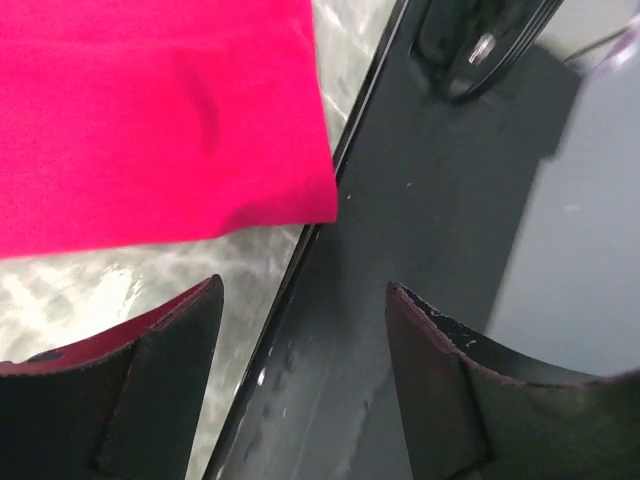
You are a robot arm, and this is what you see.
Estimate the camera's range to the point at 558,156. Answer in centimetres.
About 24.5cm
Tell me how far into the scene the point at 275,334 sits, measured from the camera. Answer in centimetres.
About 20.4cm
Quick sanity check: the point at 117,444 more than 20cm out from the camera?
Nope
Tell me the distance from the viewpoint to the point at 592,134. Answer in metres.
About 0.253m
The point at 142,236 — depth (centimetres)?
About 18.8cm
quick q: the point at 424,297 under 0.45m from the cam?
Yep
